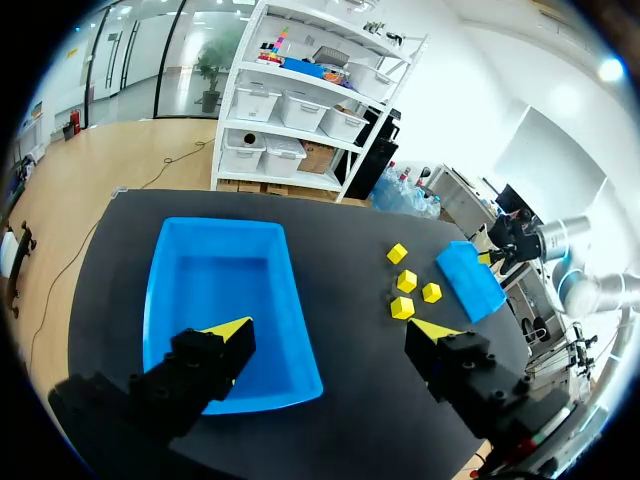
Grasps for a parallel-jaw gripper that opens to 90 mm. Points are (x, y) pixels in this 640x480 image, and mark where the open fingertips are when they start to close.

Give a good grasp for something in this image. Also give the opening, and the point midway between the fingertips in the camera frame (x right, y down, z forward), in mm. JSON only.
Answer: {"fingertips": [[395, 293], [400, 328]], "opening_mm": 74, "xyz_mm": [124, 120, 358]}

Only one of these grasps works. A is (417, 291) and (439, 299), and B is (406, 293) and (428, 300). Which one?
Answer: A

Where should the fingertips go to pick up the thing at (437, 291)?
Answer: [[417, 286], [439, 302]]

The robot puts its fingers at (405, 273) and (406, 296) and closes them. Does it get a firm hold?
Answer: Yes

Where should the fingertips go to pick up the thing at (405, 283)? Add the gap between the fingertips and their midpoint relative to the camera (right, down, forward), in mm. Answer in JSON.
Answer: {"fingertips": [[391, 278], [416, 292]], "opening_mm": 66, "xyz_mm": [154, 85, 410]}

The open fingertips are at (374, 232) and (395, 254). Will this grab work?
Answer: No

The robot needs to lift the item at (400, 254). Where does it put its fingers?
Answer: [[387, 248], [402, 263]]

